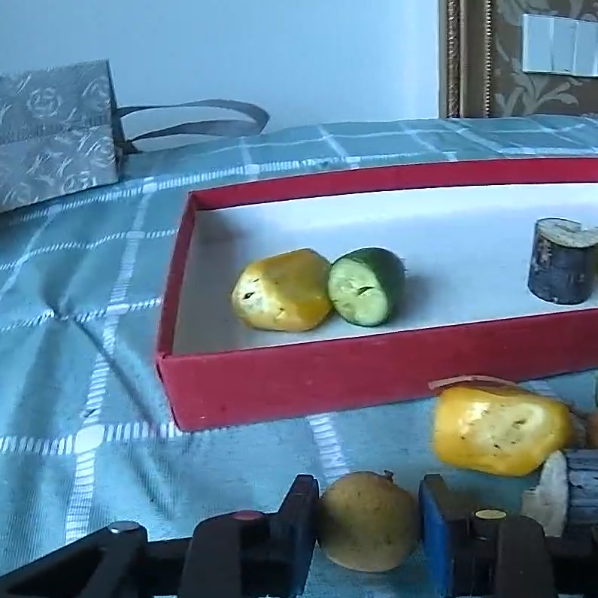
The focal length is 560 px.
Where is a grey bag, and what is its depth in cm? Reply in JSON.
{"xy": [33, 136], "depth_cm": 41.3}
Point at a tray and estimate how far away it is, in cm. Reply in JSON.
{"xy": [459, 221], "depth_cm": 35.0}
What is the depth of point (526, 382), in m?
0.220
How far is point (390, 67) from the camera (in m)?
0.726
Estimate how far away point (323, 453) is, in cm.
19.4
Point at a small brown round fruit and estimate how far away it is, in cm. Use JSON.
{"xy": [367, 517], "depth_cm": 13.1}
